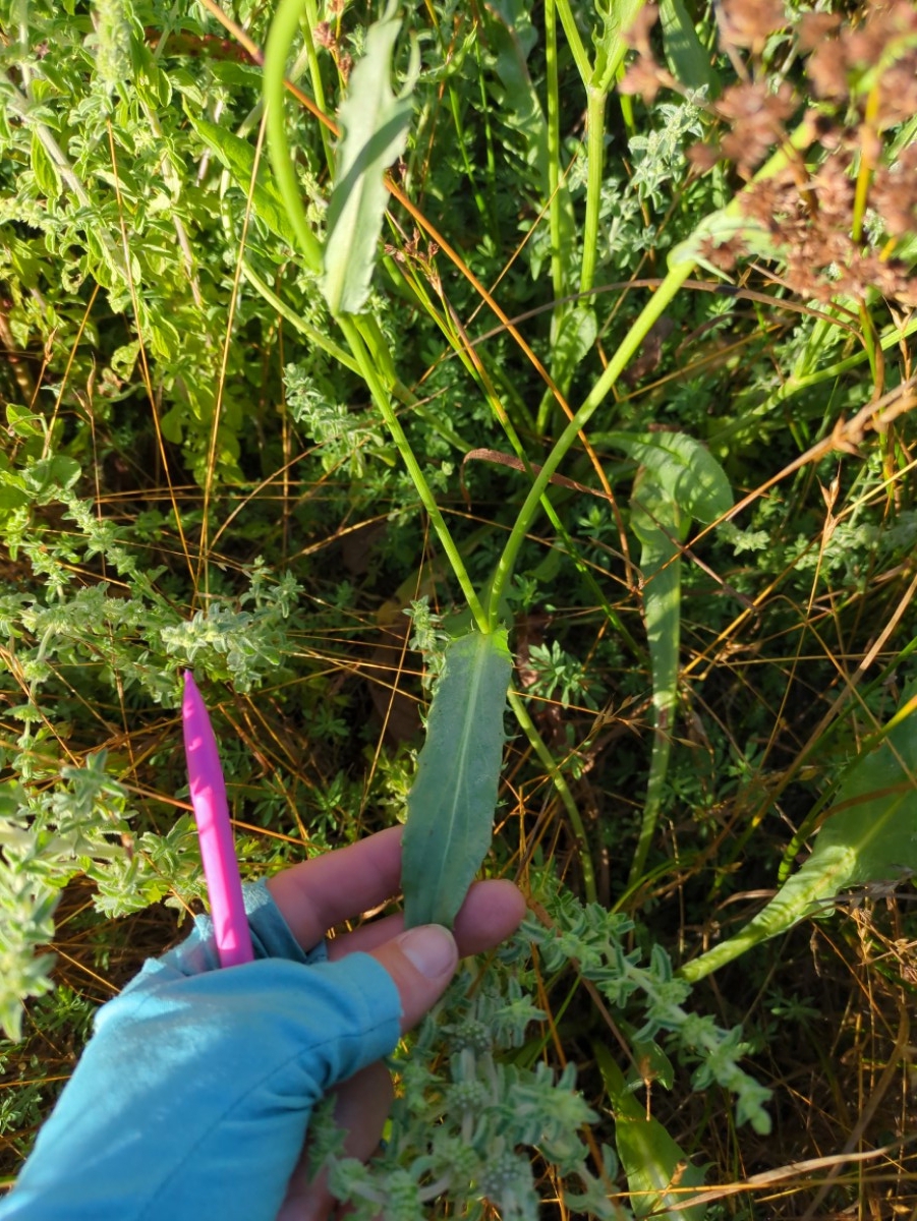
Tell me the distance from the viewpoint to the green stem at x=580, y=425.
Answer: The depth of the green stem at x=580, y=425 is 35.5 centimetres.
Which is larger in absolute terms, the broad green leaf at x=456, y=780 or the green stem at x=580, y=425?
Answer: Comparing the broad green leaf at x=456, y=780 with the green stem at x=580, y=425 by longest dimension, the larger is the green stem.
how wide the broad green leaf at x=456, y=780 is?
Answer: The true width of the broad green leaf at x=456, y=780 is 2.3 centimetres.
